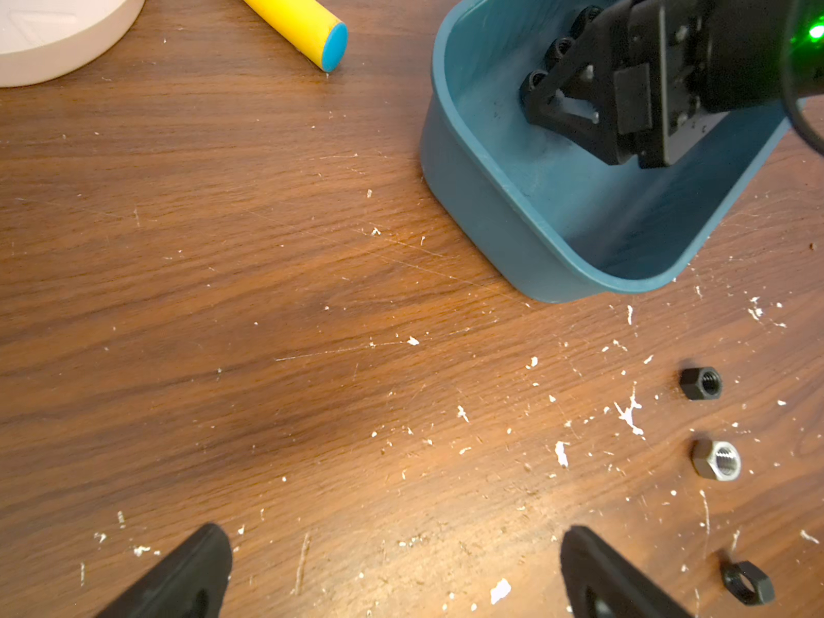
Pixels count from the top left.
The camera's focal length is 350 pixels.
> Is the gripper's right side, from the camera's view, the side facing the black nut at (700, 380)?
yes
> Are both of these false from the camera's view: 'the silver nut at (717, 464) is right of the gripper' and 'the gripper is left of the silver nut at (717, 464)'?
no
